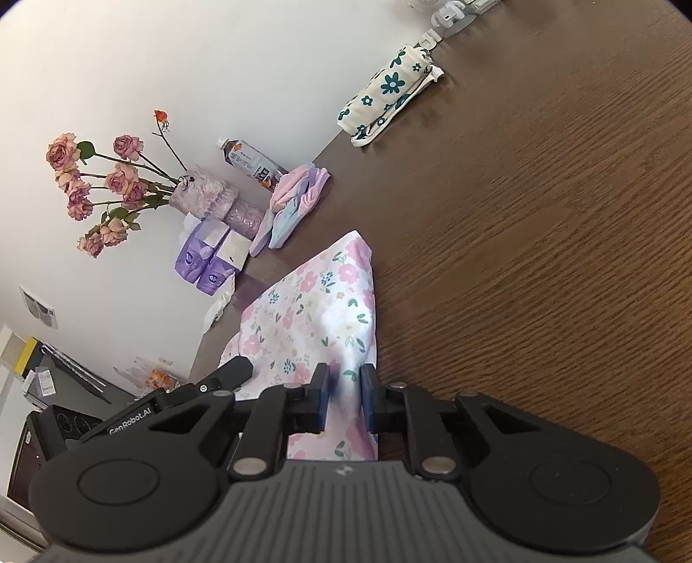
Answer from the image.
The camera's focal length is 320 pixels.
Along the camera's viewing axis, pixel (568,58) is 157 millimeters out.
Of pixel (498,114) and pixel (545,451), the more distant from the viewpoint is pixel (498,114).
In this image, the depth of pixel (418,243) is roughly 213 millimeters.
